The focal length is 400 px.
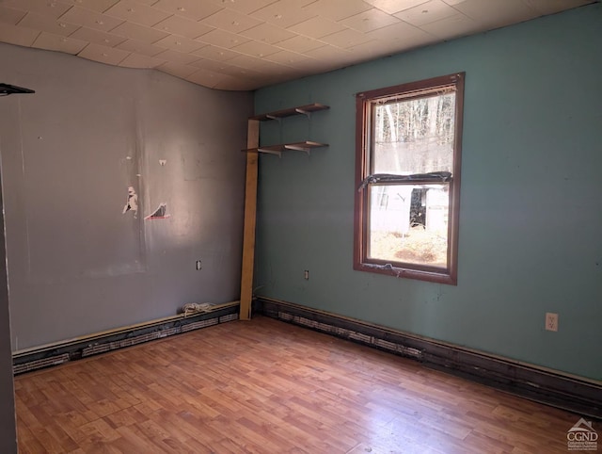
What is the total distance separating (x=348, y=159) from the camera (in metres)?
3.74

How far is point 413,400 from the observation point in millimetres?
2678

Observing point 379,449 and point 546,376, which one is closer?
point 379,449

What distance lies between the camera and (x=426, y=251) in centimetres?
331

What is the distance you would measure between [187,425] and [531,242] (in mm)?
2490

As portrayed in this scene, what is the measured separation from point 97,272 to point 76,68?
170cm

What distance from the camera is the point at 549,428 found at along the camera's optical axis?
2.36m

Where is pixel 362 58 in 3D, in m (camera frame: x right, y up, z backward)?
(0.53, 1.44, -3.48)

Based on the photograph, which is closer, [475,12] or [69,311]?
[475,12]

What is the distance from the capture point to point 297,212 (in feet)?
13.9

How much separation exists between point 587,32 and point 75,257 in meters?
4.00

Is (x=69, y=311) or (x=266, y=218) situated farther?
(x=266, y=218)

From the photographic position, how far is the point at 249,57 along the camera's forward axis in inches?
136

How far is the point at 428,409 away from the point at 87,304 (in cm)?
282

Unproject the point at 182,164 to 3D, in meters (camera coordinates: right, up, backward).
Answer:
(-1.19, 0.63, -4.05)

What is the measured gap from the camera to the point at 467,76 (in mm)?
2967

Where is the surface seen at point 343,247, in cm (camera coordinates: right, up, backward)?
(41, -19, -384)

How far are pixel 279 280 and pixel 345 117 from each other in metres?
1.88

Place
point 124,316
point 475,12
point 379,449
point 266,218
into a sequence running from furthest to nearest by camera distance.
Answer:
1. point 266,218
2. point 124,316
3. point 475,12
4. point 379,449

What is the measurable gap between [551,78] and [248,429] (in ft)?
9.45

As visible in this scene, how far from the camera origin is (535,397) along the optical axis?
2697mm

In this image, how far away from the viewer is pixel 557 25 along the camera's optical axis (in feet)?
8.44

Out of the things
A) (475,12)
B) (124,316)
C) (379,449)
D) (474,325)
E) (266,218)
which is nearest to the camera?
(379,449)
